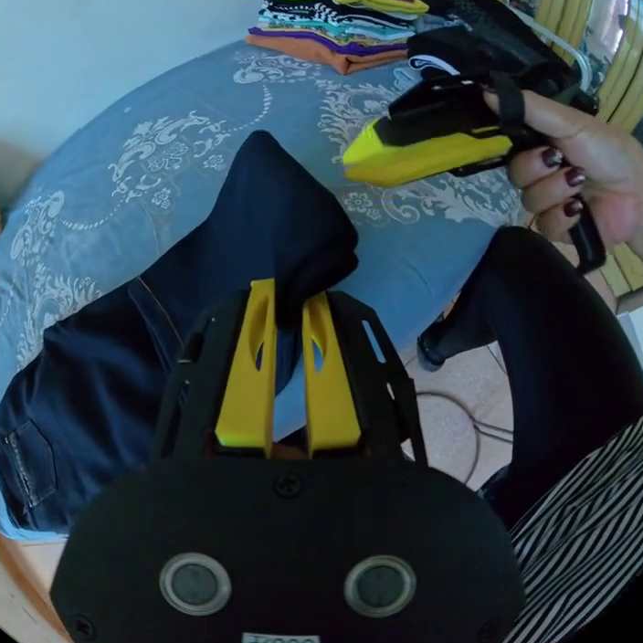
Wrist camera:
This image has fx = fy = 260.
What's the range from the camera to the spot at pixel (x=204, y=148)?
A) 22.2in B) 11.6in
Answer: A
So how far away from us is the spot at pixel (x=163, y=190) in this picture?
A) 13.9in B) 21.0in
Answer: B
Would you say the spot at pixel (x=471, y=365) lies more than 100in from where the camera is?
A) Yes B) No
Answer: B
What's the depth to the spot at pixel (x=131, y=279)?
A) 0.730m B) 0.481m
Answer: B
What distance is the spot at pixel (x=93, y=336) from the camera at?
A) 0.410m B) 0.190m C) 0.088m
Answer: A
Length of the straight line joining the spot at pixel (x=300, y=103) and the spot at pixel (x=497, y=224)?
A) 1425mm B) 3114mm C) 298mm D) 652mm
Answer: D
